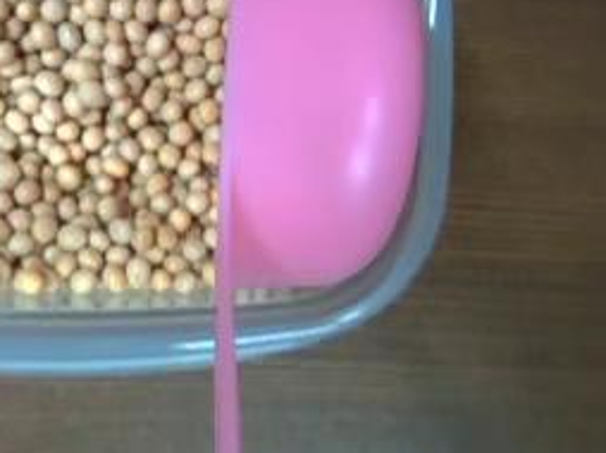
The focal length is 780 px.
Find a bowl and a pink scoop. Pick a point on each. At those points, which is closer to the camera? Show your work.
Bowl: pixel (134, 332), depth ≈ 16.4 cm
Pink scoop: pixel (325, 27), depth ≈ 11.6 cm
Compare the depths: 11.6 < 16.4
Closer to the camera: pink scoop
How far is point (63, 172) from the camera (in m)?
0.20
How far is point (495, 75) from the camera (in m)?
0.27
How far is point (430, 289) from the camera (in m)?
0.27
